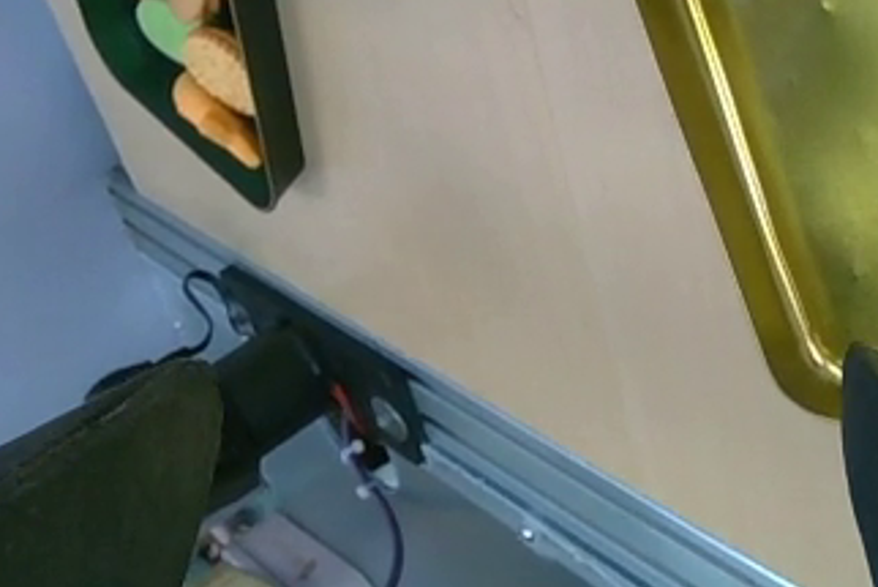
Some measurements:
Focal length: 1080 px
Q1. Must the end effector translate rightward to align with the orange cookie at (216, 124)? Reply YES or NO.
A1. NO

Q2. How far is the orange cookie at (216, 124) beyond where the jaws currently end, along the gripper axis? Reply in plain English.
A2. The forward offset of the orange cookie at (216, 124) from the gripper's fingertips along the gripper's axis is 276 mm.

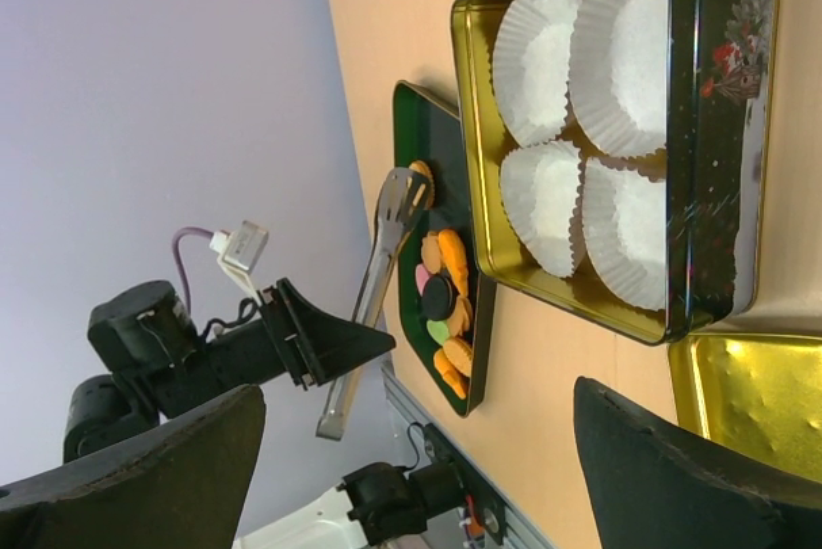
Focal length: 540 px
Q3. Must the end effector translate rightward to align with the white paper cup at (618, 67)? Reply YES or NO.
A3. YES

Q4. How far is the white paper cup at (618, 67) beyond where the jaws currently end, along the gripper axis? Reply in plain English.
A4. The forward offset of the white paper cup at (618, 67) from the gripper's fingertips along the gripper's axis is 188 mm.

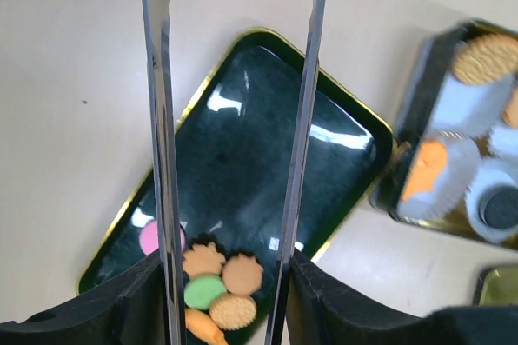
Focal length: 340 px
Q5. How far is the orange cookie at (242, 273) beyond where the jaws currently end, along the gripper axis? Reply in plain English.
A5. The forward offset of the orange cookie at (242, 273) from the gripper's fingertips along the gripper's axis is 86 mm.

